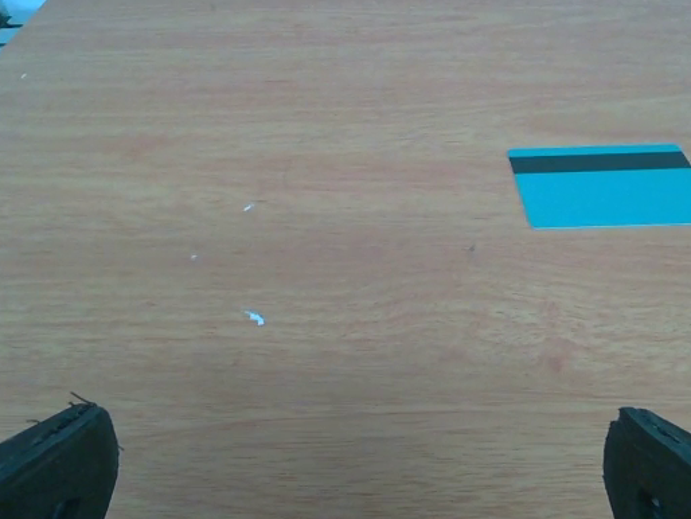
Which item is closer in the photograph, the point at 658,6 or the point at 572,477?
the point at 572,477

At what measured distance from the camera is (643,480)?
8.1cm

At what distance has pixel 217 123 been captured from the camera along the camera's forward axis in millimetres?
289

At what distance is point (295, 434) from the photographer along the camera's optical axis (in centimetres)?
17.3

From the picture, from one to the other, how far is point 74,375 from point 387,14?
11.93 inches

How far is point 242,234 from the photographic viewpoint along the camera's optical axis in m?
0.233

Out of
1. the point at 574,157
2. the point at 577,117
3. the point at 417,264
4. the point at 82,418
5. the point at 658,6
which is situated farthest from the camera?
the point at 658,6

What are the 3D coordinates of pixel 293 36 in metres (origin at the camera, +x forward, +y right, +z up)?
(0.349, -0.034, 0.148)

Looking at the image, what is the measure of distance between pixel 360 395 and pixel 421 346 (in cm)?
2.9

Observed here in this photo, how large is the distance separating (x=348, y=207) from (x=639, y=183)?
5.37 inches

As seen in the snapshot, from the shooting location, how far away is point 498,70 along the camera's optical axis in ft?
1.017

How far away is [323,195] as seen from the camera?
0.810 ft

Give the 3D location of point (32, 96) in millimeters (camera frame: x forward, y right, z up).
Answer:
(316, -187, 98)

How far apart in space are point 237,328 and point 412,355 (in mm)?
67

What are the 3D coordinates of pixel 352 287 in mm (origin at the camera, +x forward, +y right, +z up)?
(211, 3, -11)

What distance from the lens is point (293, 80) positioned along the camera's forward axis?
31.4cm

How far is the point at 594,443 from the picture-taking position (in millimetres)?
166

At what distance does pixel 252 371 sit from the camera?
189mm

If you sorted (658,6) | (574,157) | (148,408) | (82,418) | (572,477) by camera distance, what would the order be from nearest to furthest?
(82,418)
(572,477)
(148,408)
(574,157)
(658,6)

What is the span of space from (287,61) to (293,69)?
1.1 cm

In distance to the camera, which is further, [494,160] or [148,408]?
[494,160]

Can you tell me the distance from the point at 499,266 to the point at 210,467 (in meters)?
0.131

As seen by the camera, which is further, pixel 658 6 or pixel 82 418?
pixel 658 6
